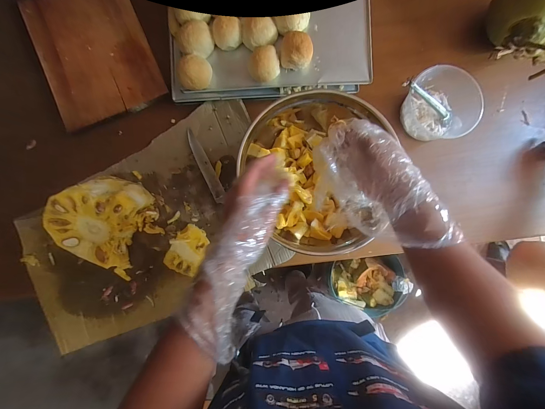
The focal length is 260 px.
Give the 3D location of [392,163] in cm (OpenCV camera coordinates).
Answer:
(16.3, -5.6, 34.8)

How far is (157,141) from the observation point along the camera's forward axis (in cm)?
63.4

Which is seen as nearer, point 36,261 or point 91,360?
point 36,261

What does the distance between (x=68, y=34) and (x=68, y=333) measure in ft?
2.364

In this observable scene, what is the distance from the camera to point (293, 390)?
27.2 cm

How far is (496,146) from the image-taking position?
0.665 meters

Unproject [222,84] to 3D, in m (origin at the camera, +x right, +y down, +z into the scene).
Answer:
(-0.129, -0.311, 0.667)

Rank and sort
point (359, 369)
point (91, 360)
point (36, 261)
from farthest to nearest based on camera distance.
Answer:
1. point (91, 360)
2. point (36, 261)
3. point (359, 369)

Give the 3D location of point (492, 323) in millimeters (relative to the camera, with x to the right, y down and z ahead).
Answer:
(246, 132, 287)

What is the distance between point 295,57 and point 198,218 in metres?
0.434

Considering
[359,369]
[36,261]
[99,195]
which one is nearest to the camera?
[359,369]

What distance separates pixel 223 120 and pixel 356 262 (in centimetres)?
82.3

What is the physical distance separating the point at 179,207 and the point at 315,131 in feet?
1.211

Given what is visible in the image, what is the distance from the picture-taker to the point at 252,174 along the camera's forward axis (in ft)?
1.171

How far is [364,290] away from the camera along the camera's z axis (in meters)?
1.138

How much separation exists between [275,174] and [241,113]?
13.34 inches

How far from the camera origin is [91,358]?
1476 mm

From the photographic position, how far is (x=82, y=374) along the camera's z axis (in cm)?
148.9

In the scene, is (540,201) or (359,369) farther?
(540,201)

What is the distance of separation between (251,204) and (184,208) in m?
0.353

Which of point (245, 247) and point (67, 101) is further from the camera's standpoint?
point (67, 101)

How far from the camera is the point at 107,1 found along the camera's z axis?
0.650 metres

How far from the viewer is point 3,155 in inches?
34.35
